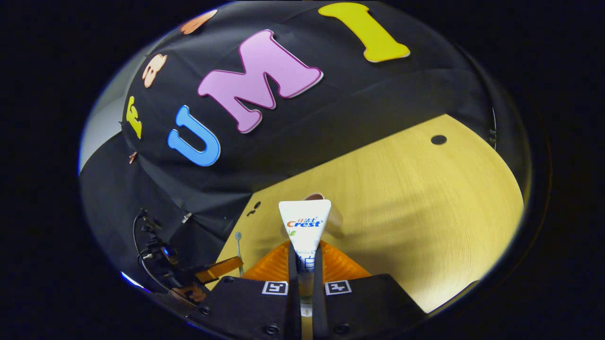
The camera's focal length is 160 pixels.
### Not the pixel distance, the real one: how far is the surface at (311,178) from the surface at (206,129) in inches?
20.1 in

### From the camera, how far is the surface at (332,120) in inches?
18.4 in

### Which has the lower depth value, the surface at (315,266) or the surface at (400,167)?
the surface at (315,266)

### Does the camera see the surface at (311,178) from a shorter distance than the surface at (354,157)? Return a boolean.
false

